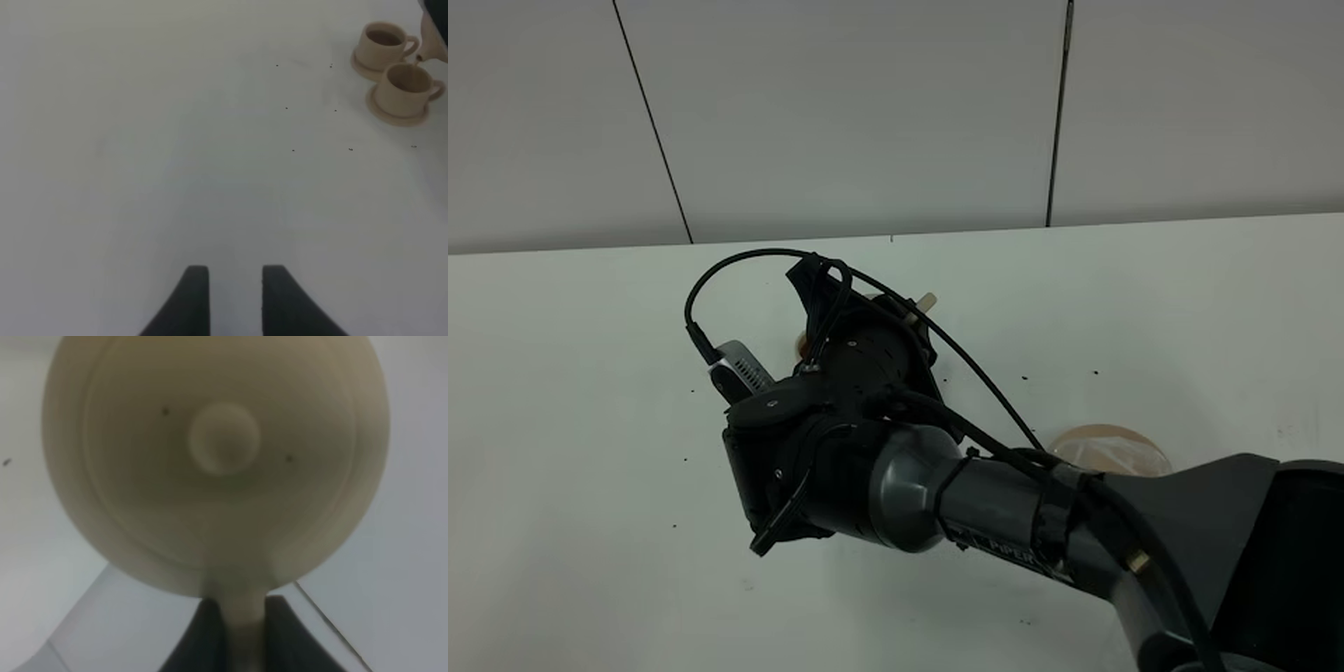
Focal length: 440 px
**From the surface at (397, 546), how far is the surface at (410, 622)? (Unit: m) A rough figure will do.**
about 0.07 metres

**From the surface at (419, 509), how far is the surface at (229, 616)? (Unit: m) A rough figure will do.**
about 0.28 metres

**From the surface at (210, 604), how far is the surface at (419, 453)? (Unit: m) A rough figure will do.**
about 0.27 metres

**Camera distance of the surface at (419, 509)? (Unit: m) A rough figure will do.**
about 0.34 metres

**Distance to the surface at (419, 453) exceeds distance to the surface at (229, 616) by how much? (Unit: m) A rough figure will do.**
about 0.22 metres

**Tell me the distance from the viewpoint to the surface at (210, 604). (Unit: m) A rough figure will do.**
about 0.11 metres

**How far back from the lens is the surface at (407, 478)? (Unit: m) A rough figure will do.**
about 0.34 metres

